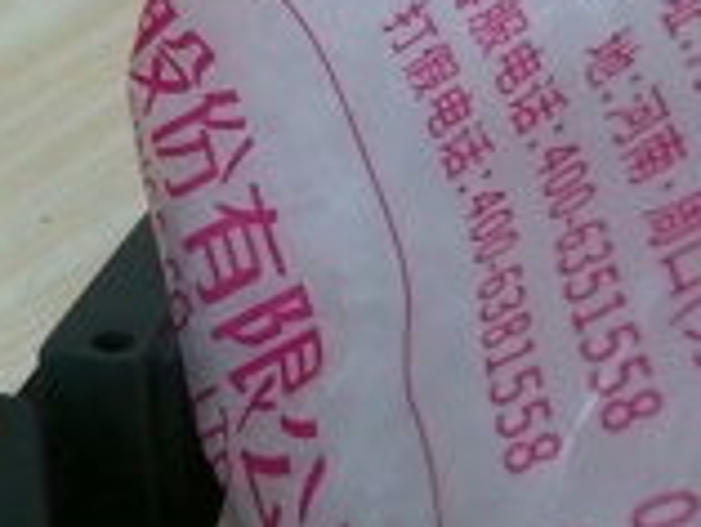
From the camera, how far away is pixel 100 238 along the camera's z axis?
0.127m

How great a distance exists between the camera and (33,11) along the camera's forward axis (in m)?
0.148

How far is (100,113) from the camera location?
13.7cm

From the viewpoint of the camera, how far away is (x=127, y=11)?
14.5cm

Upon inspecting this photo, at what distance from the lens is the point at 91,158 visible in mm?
133

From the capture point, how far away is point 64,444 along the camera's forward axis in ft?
0.261
